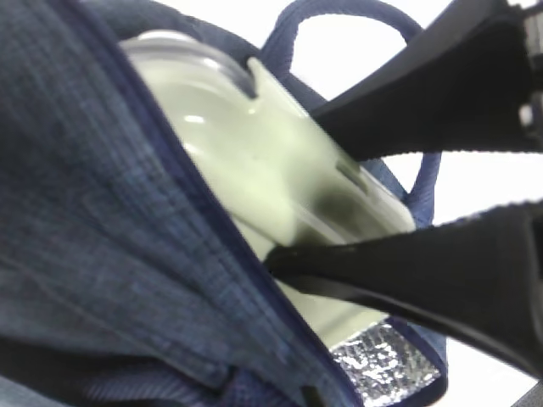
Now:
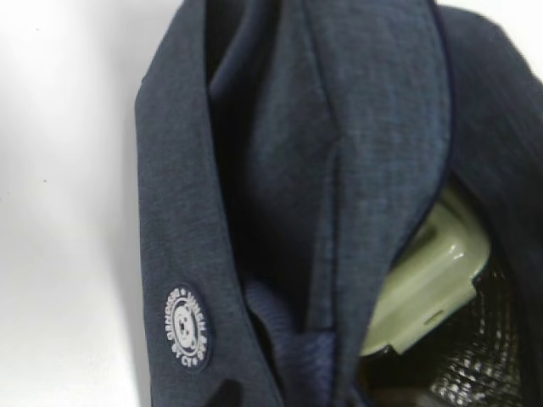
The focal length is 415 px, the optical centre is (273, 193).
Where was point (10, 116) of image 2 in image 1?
out of view
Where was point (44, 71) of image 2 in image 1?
out of view
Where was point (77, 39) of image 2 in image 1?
out of view
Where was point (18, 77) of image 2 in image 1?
out of view
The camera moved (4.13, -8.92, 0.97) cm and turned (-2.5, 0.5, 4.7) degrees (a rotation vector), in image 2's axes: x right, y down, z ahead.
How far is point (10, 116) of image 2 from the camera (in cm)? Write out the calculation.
Match in image 1: out of view, so can't triangulate
Depth by eye ≈ 25.2 cm
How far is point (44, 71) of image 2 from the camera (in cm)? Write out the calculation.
Match in image 1: out of view, so can't triangulate
Depth by eye ≈ 25.9 cm
